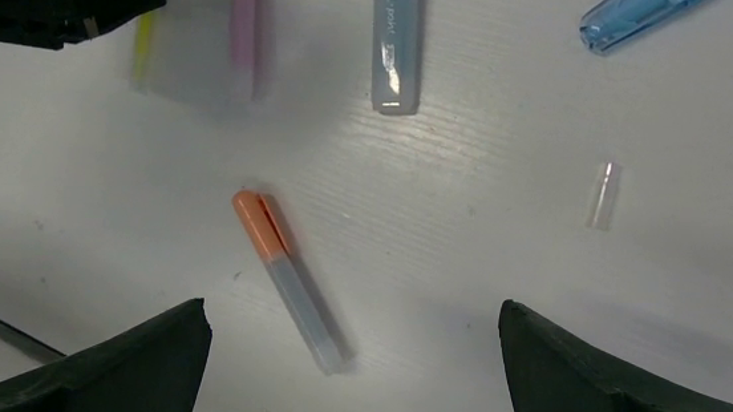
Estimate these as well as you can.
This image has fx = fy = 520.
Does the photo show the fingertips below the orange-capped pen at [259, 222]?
Yes.

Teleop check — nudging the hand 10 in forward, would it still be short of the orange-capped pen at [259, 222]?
No.

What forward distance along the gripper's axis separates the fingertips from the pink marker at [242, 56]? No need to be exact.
Around 19 cm.

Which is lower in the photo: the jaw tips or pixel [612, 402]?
Pixel [612, 402].

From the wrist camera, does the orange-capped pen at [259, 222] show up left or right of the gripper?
Left.

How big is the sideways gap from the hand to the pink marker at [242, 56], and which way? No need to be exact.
7 cm left.

